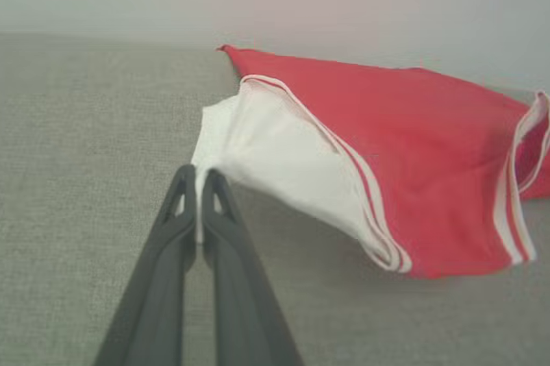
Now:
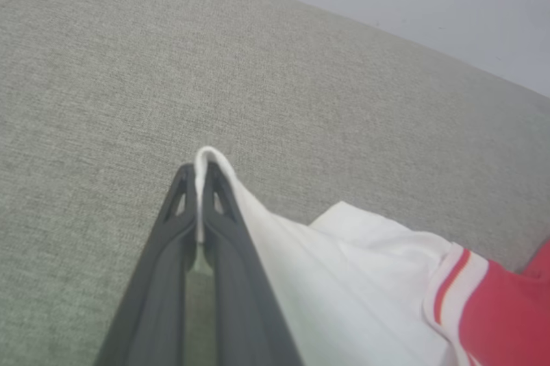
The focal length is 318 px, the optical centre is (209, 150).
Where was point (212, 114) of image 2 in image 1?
hidden
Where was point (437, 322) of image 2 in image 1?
out of view
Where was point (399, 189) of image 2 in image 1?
[437, 322]
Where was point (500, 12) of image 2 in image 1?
[480, 32]
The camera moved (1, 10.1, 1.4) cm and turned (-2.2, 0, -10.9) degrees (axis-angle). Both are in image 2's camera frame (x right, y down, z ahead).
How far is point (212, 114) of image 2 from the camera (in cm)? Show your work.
Match in image 1: hidden, so can't triangulate
Estimated depth ≈ 17.7 cm
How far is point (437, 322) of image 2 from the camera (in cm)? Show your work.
Match in image 1: out of view, so can't triangulate
Estimated depth ≈ 13.9 cm
